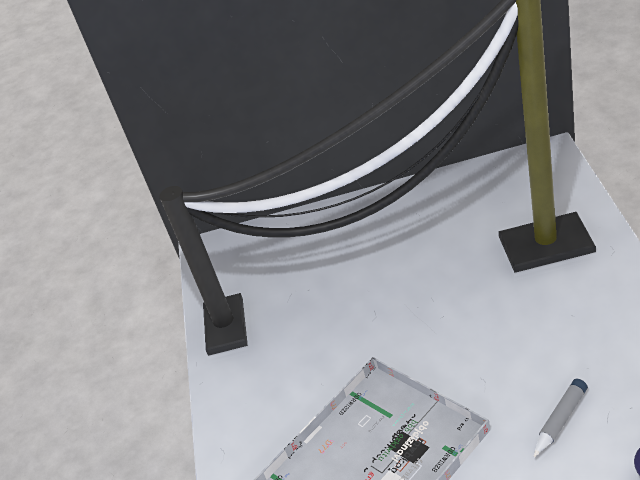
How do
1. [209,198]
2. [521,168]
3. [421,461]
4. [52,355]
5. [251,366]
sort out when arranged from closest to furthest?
1. [421,461]
2. [209,198]
3. [251,366]
4. [521,168]
5. [52,355]

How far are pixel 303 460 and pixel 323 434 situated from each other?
42 mm

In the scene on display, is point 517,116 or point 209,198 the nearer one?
point 209,198

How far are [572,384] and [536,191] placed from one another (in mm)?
264

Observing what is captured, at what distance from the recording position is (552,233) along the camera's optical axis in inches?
50.55

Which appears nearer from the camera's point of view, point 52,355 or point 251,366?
point 251,366

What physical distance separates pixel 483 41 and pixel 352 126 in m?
0.331

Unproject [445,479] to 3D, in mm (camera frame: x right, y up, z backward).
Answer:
(142, -270, -1068)

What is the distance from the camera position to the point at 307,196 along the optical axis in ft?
3.922

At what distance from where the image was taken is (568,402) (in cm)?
109.5

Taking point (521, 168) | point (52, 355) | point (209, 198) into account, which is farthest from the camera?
point (52, 355)

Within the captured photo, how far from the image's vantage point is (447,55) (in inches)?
43.05

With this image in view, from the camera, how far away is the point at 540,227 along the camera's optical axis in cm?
127.6

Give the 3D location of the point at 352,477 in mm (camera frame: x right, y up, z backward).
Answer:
(38, -276, -1101)

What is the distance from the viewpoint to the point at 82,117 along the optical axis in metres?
3.585

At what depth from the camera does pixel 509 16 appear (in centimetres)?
107.2

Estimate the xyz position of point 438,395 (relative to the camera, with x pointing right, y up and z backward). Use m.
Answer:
(0.143, -0.188, -1.144)

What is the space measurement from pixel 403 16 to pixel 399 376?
0.498 meters

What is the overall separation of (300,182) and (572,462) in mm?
616

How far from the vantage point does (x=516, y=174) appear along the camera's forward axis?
1.440 meters

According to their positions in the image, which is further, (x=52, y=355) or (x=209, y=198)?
(x=52, y=355)

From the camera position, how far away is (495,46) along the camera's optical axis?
1.093 m

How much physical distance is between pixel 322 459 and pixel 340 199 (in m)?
0.485
